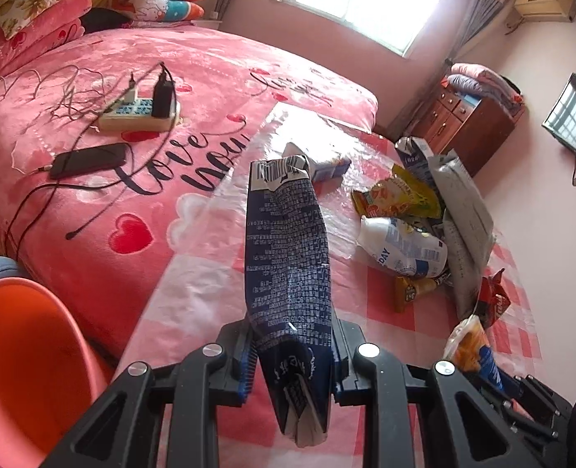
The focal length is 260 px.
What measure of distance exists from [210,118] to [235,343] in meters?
0.517

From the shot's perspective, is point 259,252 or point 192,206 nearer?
point 259,252

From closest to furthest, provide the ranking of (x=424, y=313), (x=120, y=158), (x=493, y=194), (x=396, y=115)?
1. (x=424, y=313)
2. (x=120, y=158)
3. (x=493, y=194)
4. (x=396, y=115)

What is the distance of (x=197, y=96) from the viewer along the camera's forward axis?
0.545 meters

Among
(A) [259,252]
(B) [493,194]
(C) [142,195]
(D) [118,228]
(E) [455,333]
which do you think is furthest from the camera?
(B) [493,194]

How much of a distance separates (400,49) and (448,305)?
2.651m

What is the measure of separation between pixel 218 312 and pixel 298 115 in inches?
14.11

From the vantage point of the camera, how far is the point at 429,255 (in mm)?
210

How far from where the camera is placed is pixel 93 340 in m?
0.178

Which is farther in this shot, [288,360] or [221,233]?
[221,233]

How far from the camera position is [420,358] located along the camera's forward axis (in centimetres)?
18.2

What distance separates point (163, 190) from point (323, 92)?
0.827m

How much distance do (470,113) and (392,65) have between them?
1223 mm

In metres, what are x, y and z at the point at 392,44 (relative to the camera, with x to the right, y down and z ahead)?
(1.025, -1.891, 1.838)

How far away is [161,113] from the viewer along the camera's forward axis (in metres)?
0.392

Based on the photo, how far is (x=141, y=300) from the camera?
0.218 meters

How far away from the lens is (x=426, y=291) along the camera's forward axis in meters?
0.222

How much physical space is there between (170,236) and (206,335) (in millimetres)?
166

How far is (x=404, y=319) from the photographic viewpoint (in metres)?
0.203

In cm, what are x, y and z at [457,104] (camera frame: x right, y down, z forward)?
(119.7, -92.8, 132.7)

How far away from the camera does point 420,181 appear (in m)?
0.254

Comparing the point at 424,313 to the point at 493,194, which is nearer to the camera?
the point at 424,313

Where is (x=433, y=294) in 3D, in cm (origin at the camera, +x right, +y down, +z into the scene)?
(16.0, 6.5, 23.9)
